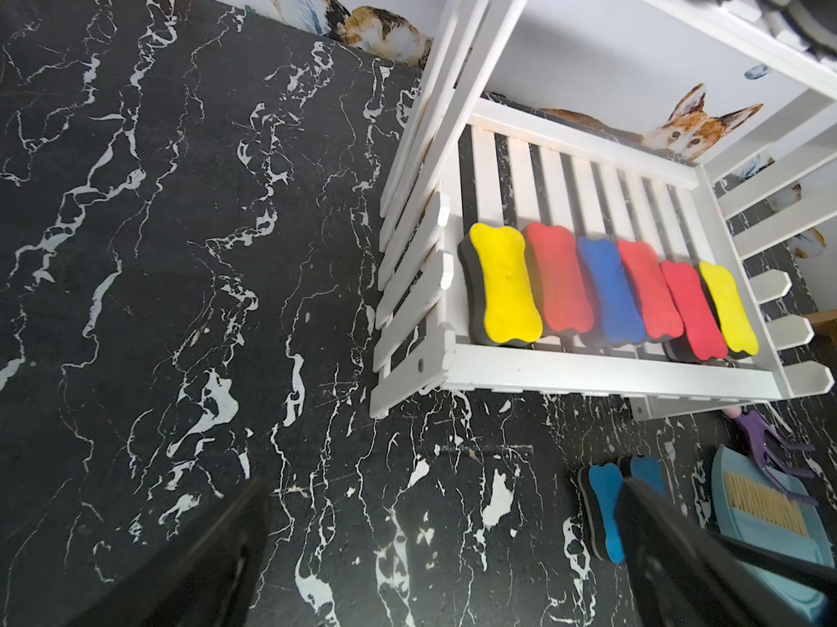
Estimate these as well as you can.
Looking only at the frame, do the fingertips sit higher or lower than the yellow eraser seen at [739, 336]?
Lower.

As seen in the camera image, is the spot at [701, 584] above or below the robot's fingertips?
Below.

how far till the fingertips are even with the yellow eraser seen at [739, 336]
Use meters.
Roughly 0.167 meters.

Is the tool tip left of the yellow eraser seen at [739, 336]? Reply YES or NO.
YES.

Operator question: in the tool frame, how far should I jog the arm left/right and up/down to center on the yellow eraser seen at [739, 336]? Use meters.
Right 0.219 meters, down 0.063 meters.

